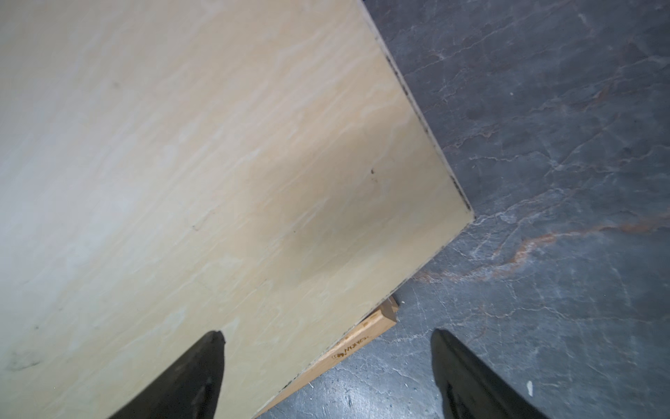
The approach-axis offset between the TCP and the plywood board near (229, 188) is 4.6 centimetres.
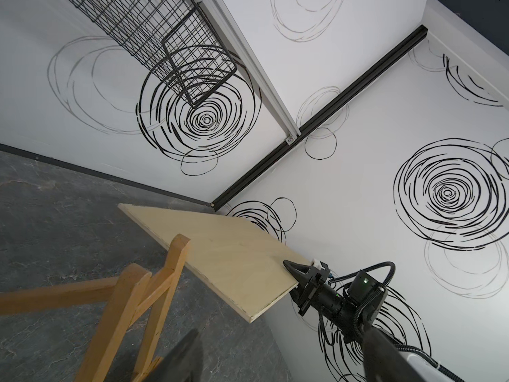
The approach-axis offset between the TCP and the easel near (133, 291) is 6.0 centimetres.
